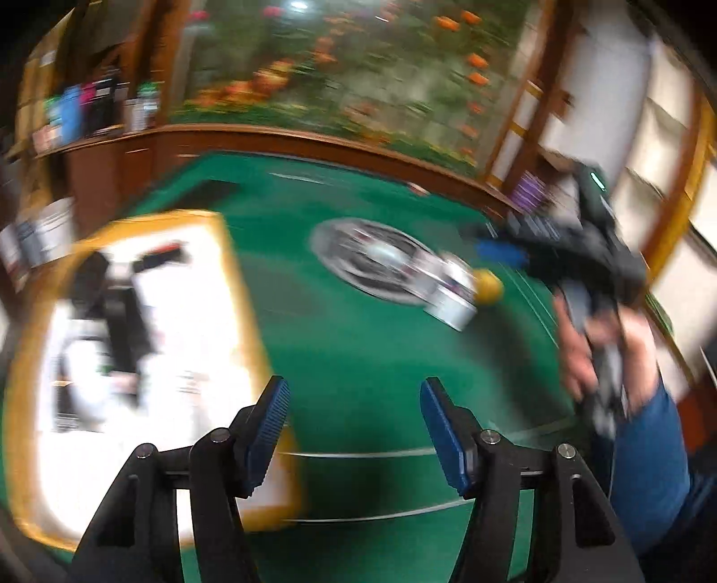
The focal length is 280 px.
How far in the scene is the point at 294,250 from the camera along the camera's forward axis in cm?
31.6

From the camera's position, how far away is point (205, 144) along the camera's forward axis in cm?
100.7

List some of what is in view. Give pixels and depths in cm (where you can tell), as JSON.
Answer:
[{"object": "round silver tray", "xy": [354, 242], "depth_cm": 36.7}, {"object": "white jar", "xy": [452, 296], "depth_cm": 27.7}, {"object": "flowered wall", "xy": [358, 67]}, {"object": "green table", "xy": [358, 359], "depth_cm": 22.5}]

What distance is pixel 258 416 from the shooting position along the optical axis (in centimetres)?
8.4

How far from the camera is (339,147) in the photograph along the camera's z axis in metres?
1.134

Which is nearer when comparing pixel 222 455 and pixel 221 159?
pixel 222 455

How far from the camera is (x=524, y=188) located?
49.56 inches

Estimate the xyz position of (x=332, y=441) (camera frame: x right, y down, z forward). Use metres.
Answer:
(-0.015, 0.088, 0.167)

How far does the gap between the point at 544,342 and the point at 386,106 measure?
1.312 metres

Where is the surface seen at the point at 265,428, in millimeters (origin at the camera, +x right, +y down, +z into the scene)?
(-30, 40, 83)

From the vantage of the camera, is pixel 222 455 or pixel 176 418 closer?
pixel 222 455

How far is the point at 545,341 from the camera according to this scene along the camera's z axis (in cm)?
33.0

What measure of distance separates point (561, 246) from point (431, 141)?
56.18 inches

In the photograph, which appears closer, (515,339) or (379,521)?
(379,521)

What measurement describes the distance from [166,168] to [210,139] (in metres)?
0.298

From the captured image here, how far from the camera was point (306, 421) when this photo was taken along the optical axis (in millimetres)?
173

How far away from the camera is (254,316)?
0.227m

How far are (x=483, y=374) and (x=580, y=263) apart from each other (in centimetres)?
15.1
